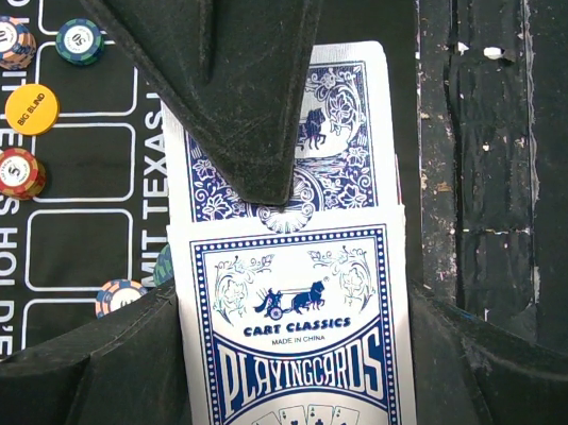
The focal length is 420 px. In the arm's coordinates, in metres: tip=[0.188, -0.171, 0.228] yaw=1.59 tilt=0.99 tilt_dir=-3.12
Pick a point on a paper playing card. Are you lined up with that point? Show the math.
Paper playing card: pixel (345, 420)
Going straight down, the gripper lands at: (297, 282)
Offset right in the image ≈ 0.014 m
Offset up in the image ≈ -0.037 m
Image right, in the arm's axes = (cos(yaw), sin(yaw)) = (cos(1.59), sin(1.59)) = (-0.019, 1.000)
Image up, in the arm's axes = (-sin(yaw), cos(yaw)) = (-1.000, -0.019)
Move = offset right · image right + offset up · image up = 0.014 · (-0.019, 1.000) + (-0.037) · (-1.000, -0.019) = (0.037, 0.015) m
Goal = tip + move = (0.188, -0.171) + (0.037, 0.015) = (0.225, -0.156) m
Distance to move = √(0.037² + 0.015²) = 0.040 m
Lined up (within 0.02 m)? 0.040 ≥ 0.02, so no
